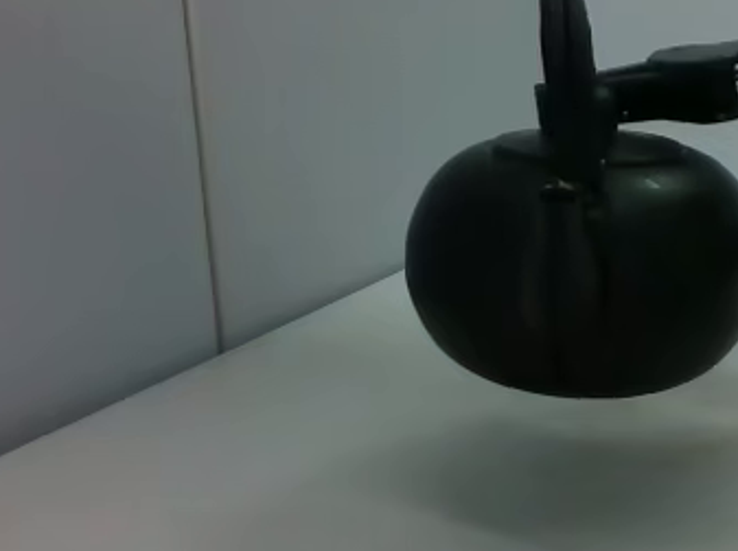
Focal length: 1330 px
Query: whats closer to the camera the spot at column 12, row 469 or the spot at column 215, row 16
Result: the spot at column 12, row 469
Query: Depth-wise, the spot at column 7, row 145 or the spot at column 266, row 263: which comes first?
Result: the spot at column 7, row 145
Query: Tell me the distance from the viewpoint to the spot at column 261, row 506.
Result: approx. 20.7 inches
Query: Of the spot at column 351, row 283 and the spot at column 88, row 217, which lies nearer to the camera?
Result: the spot at column 88, row 217
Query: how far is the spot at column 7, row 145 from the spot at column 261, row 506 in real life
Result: approx. 7.8 inches
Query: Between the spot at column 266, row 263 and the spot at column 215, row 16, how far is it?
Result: approx. 5.4 inches
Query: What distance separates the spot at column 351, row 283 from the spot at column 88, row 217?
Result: approx. 8.2 inches
